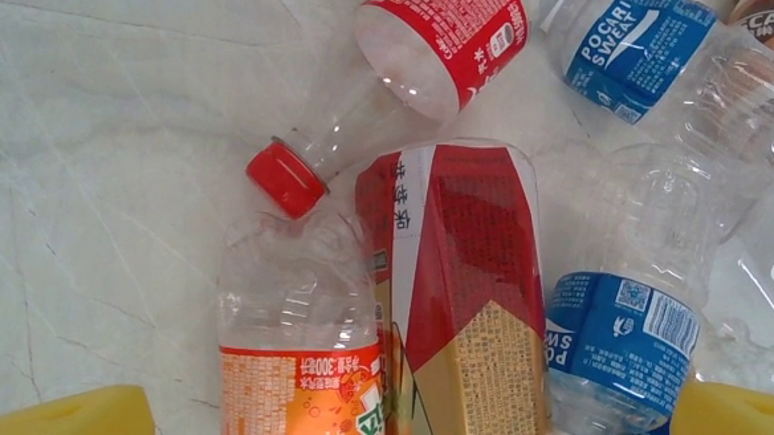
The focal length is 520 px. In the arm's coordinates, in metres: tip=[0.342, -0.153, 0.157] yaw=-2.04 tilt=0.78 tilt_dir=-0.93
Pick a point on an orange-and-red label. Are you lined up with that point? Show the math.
Orange-and-red label: at (301, 411)
Going straight down, the gripper lands at: (306, 379)
Offset right in the image ≈ -0.001 m
Offset up in the image ≈ -0.009 m
Image right, in the arm's axes = (cos(yaw), sin(yaw)) = (cos(-2.04), sin(-2.04)) = (-0.452, -0.892)
Image up, in the arm's axes = (-sin(yaw), cos(yaw)) = (0.892, -0.452)
Move = offset right × image right + offset up × image up = -0.001 × (-0.452, -0.892) + (-0.009) × (0.892, -0.452) = (-0.008, 0.005) m
Target = tip + move = (0.342, -0.153) + (-0.008, 0.005) = (0.334, -0.148) m
Distance to move = √((-0.008)² + 0.005²) = 0.009 m
Lined up (within 0.02 m)? 0.009 < 0.02, so yes
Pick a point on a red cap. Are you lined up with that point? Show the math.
Red cap: at (277, 170)
Going straight down, the gripper lands at: (306, 379)
Offset right in the image ≈ -0.009 m
Offset up in the image ≈ 0.075 m
Image right, in the arm's axes = (cos(yaw), sin(yaw)) = (cos(-2.04), sin(-2.04)) = (-0.452, -0.892)
Image up, in the arm's axes = (-sin(yaw), cos(yaw)) = (0.892, -0.452)
Move = offset right × image right + offset up × image up = -0.009 × (-0.452, -0.892) + 0.075 × (0.892, -0.452) = (0.071, -0.026) m
Target = tip + move = (0.342, -0.153) + (0.071, -0.026) = (0.413, -0.179) m
Distance to move = √(0.071² + (-0.026)²) = 0.076 m
Lined up (within 0.02 m)? 0.076 ≥ 0.02, so no
